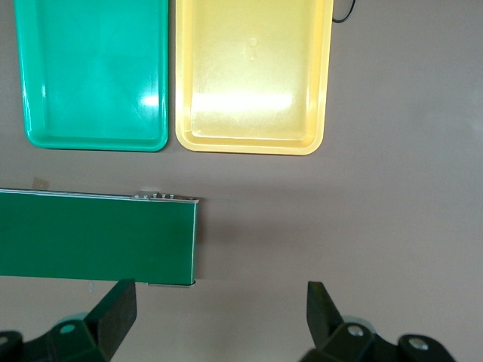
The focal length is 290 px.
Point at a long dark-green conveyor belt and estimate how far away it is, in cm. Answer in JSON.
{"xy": [93, 234], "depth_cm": 49.7}
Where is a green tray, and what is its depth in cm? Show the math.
Pixel: (93, 72)
Edge pixels: (20, 76), (167, 76)
Span in the image = 167 - 20 = 147 px
Physical span ~ 25.2 cm
Depth = focal length * physical span / span in the image = 290 * 25.2 / 147 = 49.7 cm
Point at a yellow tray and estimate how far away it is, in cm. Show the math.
Pixel: (252, 75)
Edge pixels: (175, 75), (328, 78)
Span in the image = sqrt((328 - 175)**2 + (78 - 75)**2) = 153 px
Physical span ~ 26.6 cm
Depth = focal length * physical span / span in the image = 290 * 26.6 / 153 = 50.4 cm
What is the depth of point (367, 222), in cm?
57.8
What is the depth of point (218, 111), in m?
0.539
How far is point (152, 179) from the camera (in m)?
0.555
